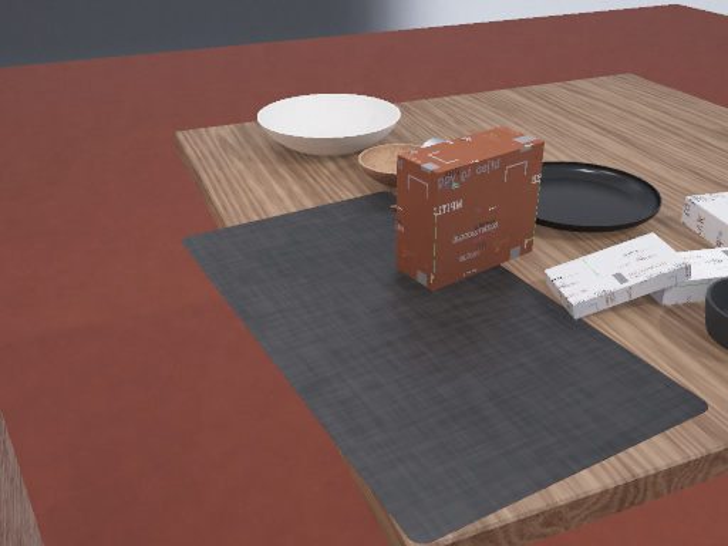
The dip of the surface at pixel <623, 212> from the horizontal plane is 0 deg.
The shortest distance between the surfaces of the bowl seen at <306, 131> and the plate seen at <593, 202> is 16.3 cm.
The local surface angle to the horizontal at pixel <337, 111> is 44 deg.
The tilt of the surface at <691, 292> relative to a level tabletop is 90 deg.
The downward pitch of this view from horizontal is 29 deg.
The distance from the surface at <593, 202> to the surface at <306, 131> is 41.3 cm.
